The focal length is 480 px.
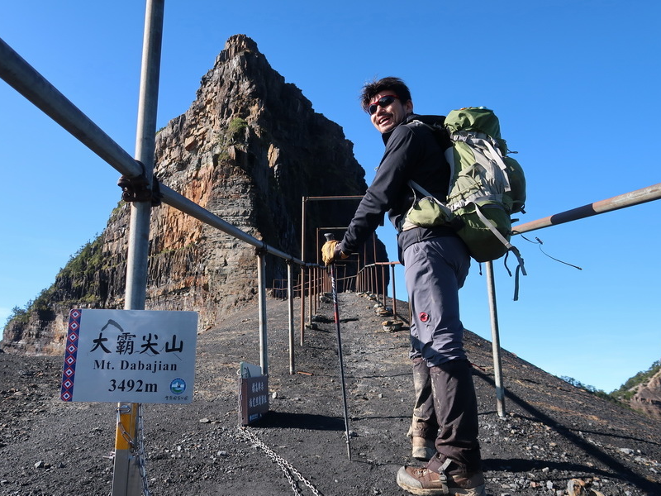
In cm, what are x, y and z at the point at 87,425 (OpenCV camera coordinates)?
(-177, 129, 350)

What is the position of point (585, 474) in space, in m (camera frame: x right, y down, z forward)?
(1.33, 1.18, 2.51)

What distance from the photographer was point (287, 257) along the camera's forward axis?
216 inches

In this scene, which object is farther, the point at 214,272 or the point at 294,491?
the point at 214,272

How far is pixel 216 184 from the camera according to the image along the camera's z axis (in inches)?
1229

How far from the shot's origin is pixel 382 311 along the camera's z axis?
11.6m

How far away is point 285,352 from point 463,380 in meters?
5.43

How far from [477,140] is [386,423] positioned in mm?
2213

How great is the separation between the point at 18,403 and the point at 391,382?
11.7 feet

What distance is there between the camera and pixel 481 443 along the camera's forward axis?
2.98 meters

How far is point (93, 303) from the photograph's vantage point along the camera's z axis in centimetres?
4280

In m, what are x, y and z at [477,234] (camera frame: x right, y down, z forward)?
(0.68, -0.06, 2.25)

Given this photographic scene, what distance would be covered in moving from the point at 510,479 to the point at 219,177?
30.7m

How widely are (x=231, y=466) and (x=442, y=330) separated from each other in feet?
4.68

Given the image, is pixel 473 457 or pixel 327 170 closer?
pixel 473 457

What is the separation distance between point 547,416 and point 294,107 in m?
49.6

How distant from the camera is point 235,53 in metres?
43.5

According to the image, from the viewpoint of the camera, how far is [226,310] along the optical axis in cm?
2650

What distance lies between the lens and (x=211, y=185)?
31739 millimetres

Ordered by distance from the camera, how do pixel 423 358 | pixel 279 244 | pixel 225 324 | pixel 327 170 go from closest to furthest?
pixel 423 358
pixel 225 324
pixel 279 244
pixel 327 170

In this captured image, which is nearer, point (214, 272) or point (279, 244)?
point (214, 272)

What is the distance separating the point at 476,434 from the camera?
2091mm

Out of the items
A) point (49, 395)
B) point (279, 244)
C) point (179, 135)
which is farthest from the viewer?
point (179, 135)
